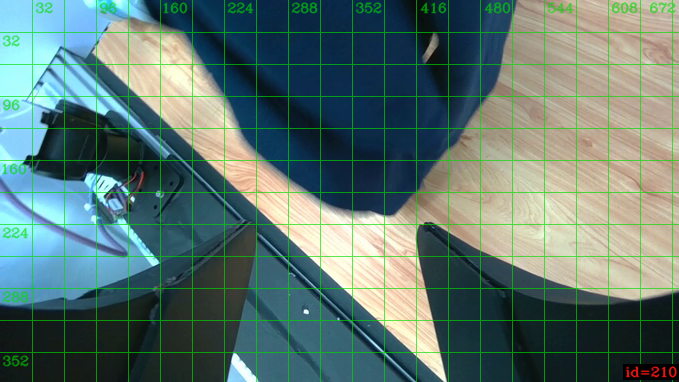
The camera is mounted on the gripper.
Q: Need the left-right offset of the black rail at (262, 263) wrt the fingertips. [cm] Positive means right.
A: -8.6
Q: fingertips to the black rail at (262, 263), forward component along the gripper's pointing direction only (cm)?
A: 11.0
